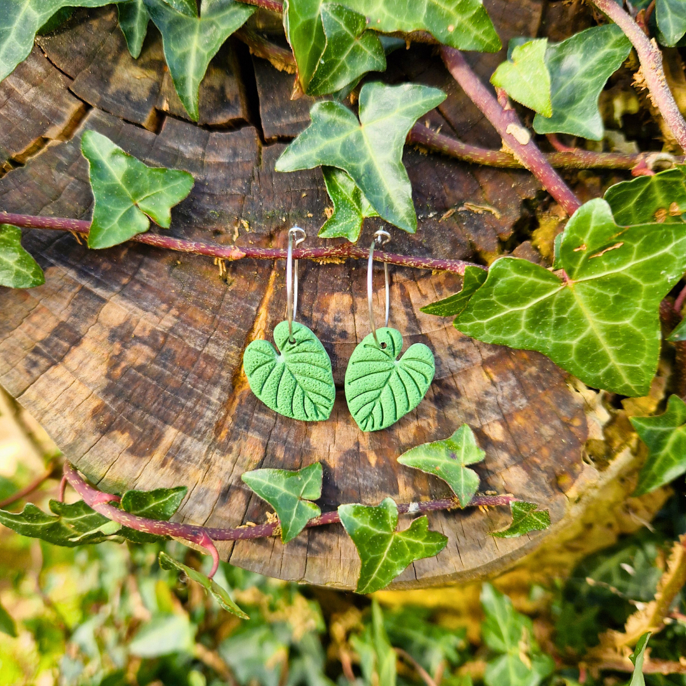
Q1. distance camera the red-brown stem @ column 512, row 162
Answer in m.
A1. ~0.146 m.

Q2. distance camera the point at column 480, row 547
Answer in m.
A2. ~0.138 m.

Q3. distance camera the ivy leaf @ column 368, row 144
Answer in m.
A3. ~0.135 m.

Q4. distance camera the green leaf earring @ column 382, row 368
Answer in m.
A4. ~0.143 m.

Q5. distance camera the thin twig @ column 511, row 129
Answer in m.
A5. ~0.141 m.

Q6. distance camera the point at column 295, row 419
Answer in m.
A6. ~0.143 m.

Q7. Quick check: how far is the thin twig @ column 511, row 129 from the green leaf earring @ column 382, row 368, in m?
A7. ~0.065 m.

